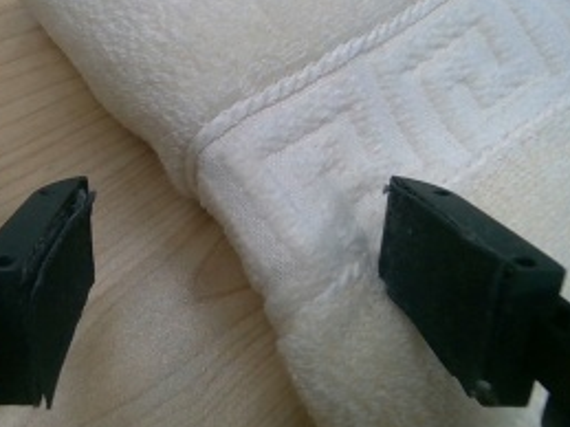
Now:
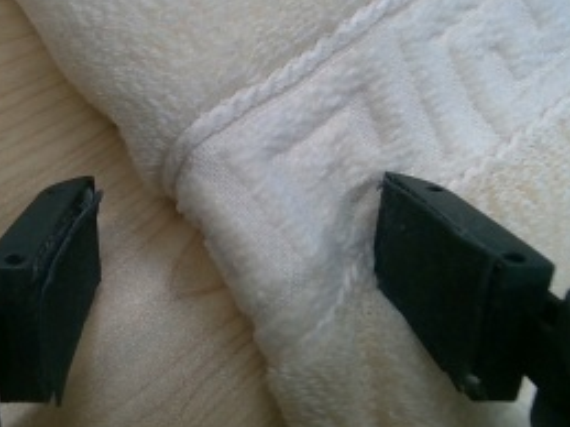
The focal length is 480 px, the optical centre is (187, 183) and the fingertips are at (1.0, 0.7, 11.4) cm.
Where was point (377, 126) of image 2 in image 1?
[362, 140]
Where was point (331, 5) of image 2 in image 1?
[315, 39]
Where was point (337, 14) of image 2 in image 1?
[321, 46]
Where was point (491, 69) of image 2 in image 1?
[460, 98]
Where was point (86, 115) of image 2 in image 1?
[123, 145]
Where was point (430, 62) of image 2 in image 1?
[403, 91]
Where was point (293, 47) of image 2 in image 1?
[284, 67]
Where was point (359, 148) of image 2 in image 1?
[350, 154]
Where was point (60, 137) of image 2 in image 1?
[99, 166]
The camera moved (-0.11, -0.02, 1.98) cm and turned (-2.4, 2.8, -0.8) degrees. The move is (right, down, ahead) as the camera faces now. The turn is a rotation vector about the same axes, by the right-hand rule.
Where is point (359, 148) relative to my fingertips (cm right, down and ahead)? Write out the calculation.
Same point in image 1: (350, 154)
Lens distortion: small
With the camera's turn undone = (350, 154) rotated by (2.4, -2.8, 0.8) degrees = (325, 136)
Parallax in x = 325 − 359 = -34 px
Pixels from centre = 325 − 187 = 138 px
Depth = (focal length × move right − pixels from centre × move ahead) / parallax = (480 × (-0.11) − 138 × 1.98) / (-34) = (-52.8 − 273.24) / (-34) = -326.04 / (-34) = 9.6 cm
Right of the camera = (x − centre x) × depth / focal length = (359 − 187) × 9.6 / 480 = 3.4 cm
Down from the camera = (y − centre y) × depth / focal length = (148 − 183) × 9.6 / 480 = -0.7 cm
Offset = (right, down, depth) − fingertips = (3.4, -0.7, 9.6) − (1.0, 0.7, 11.4) = (2.4, -1.4, -1.8) cm
Between the fingers? no
